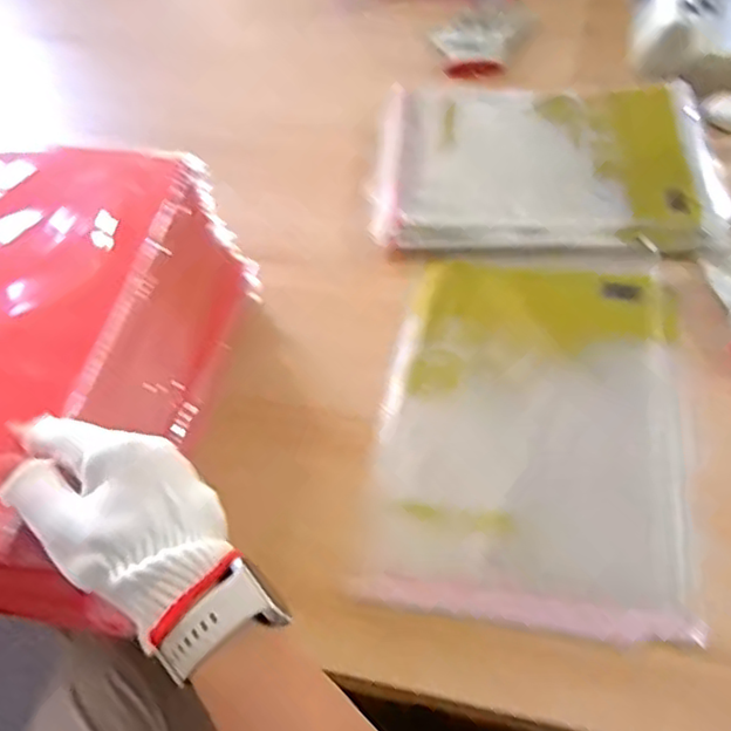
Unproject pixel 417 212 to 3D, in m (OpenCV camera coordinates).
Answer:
(0.052, -0.150, 0.691)

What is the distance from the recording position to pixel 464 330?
0.629m

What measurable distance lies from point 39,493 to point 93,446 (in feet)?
0.104

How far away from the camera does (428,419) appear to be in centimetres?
59.0

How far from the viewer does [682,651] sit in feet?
1.542

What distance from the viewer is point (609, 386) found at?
581mm

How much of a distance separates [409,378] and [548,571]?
18.9 centimetres

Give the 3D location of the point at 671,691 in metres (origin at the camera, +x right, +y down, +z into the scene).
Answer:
(0.197, 0.209, 0.461)

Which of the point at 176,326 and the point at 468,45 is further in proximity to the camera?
the point at 468,45

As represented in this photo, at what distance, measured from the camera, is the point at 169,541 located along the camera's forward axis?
36.0 cm

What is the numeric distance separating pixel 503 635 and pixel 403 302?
288 mm

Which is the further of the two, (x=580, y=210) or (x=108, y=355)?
(x=580, y=210)

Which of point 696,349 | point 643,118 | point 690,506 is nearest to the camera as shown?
point 690,506

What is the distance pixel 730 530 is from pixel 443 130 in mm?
483

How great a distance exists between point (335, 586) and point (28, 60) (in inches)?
31.54

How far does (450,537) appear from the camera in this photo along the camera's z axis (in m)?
0.548

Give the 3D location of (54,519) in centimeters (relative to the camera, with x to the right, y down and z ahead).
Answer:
(-14.8, 7.3, 36.1)

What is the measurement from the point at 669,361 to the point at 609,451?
0.103m

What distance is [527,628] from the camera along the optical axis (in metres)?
0.508

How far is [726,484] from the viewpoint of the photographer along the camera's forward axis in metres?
0.499

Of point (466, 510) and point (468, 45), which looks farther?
point (468, 45)

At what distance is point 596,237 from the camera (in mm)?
667

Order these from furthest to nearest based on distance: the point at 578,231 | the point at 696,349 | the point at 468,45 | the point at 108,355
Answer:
the point at 468,45 > the point at 578,231 > the point at 696,349 > the point at 108,355
